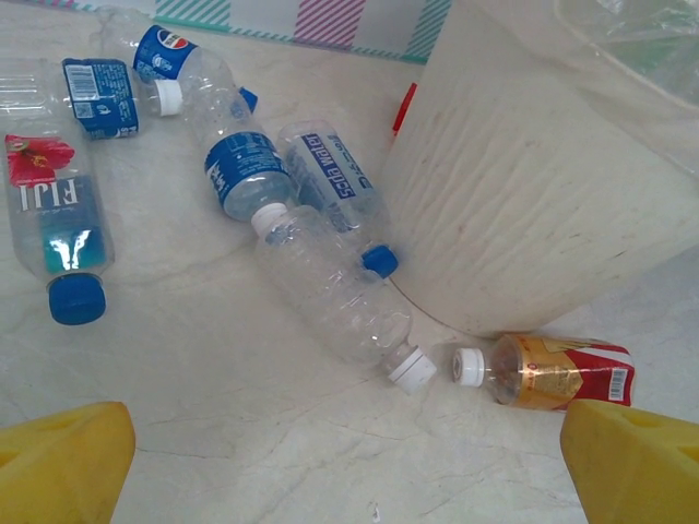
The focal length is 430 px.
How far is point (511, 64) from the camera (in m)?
0.222
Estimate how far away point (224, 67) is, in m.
0.416
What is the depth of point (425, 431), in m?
0.325
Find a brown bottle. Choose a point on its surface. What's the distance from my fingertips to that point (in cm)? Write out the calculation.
Where the fingertips would meet: pixel (346, 425), depth ≈ 9.3 cm
Brown bottle: pixel (546, 371), depth ≈ 32.3 cm
Ahead = object depth - fingertip depth = 32.3 - 9.3 = 23.0 cm
Right of the fingertips ≈ 15.3 cm
Down from the fingertips ≈ 4.7 cm
Distance = √(ahead² + right² + down²) = √(23.0² + 15.3² + 4.7²) = 28.0 cm
